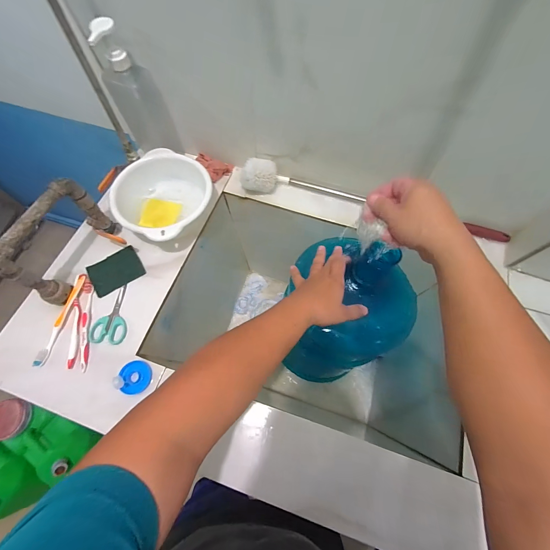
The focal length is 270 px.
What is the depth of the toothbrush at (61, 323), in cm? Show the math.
Edge pixels: (85, 274), (37, 366)
Real size across the line of sight ≈ 20.0 cm
Apparent size = √((85 − 37)² + (366 − 274)²) = 104 px
Depth = focal length × real size ÷ apparent size = 270 × 20.0 ÷ 104 = 51.9 cm
